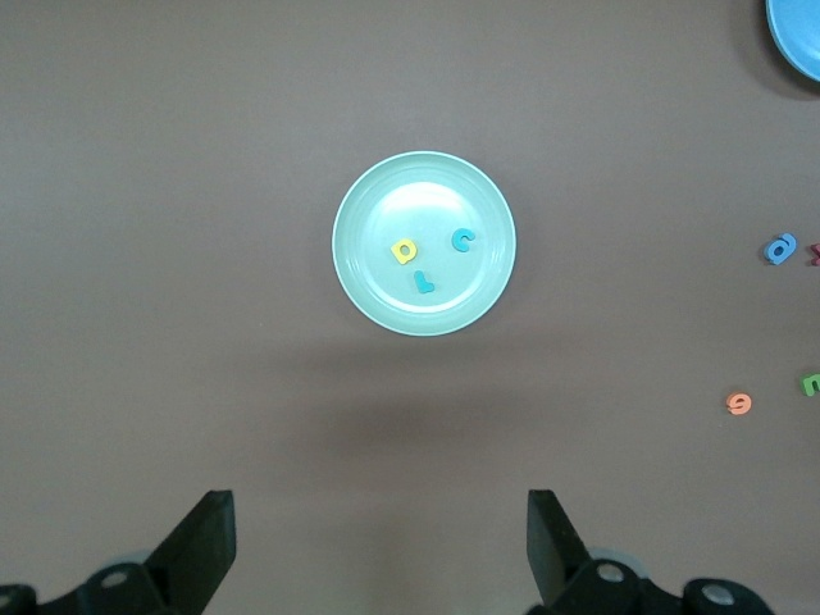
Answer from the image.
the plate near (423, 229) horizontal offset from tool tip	2.0 centimetres right
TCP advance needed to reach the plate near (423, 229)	39.9 centimetres
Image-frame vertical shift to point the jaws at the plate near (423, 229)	up
